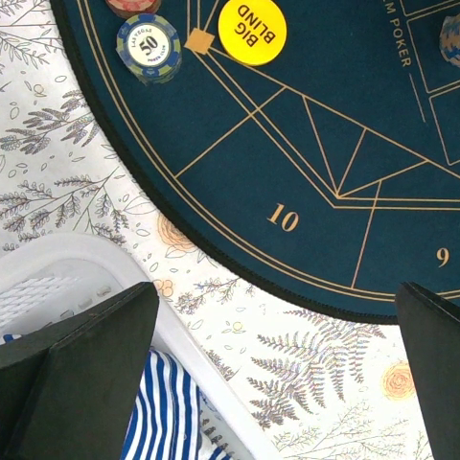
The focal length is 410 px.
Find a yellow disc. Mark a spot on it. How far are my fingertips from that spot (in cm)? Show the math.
Where the fingertips would meet: at (278, 286), depth ≈ 14.9 cm
Yellow disc: at (253, 31), depth ≈ 30.2 cm
Forward = object depth - fingertip depth = 30.2 - 14.9 = 15.3 cm
Right of the fingertips ≈ -2.1 cm
Down from the fingertips ≈ -16.8 cm
Straight-line distance = √(forward² + right² + down²) = √(15.3² + (-2.1)² + (-16.8)²) = 22.8 cm
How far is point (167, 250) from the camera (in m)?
0.32
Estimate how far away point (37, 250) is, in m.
0.20
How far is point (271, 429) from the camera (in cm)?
35.4
